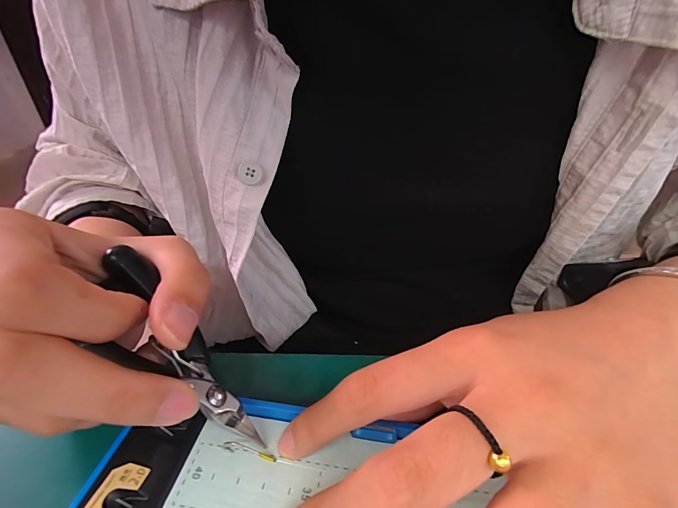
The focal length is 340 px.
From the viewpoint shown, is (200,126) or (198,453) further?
(200,126)

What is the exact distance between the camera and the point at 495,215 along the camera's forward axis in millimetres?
252

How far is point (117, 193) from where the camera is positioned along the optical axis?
0.265 metres

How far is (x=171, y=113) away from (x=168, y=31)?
0.050m

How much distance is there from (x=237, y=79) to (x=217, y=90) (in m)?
0.012

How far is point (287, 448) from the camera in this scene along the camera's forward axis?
0.440 ft

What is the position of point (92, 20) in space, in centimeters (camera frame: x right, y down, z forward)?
(-12.7, -12.1, 17.6)

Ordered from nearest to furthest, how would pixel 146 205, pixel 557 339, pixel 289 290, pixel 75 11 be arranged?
1. pixel 557 339
2. pixel 75 11
3. pixel 289 290
4. pixel 146 205

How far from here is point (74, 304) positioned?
97 millimetres

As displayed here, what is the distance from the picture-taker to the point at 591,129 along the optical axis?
0.171m

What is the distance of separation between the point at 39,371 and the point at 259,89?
15.5 centimetres

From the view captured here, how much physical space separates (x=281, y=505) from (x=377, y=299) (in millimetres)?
179

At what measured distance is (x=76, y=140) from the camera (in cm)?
28.3

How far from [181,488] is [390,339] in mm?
184

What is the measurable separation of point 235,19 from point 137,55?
0.071 meters

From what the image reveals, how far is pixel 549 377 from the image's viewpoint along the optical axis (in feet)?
0.362

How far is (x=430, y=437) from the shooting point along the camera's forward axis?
0.316ft

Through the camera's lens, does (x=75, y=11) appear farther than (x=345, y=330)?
No

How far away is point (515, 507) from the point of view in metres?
0.087

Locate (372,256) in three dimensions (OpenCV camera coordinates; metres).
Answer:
(0.029, 0.002, 0.286)

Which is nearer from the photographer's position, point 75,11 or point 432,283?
point 75,11

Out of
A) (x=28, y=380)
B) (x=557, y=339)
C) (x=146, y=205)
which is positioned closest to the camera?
(x=28, y=380)

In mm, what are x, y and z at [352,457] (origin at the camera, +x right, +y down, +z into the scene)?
(5, 81, 135)
